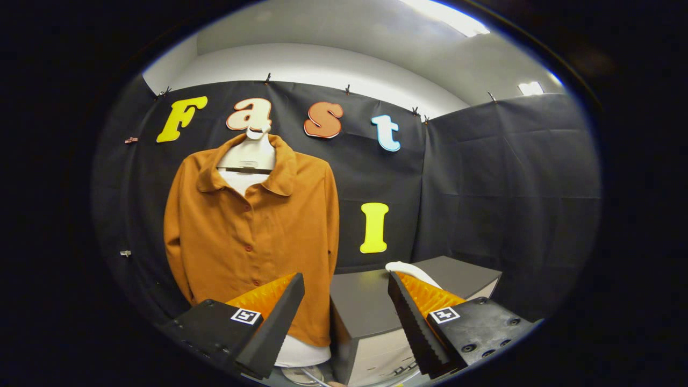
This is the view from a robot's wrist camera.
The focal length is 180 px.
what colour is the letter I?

The letter I is yellow.

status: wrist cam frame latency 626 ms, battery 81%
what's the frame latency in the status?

626 ms

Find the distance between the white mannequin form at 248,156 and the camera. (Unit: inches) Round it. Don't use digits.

fourteen inches

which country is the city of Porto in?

Porto is in Portugal.

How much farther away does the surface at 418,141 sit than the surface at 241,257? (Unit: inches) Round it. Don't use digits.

thirty-three inches

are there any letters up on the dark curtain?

Yes, several letters.

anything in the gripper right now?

No, the jaws are open and empty.

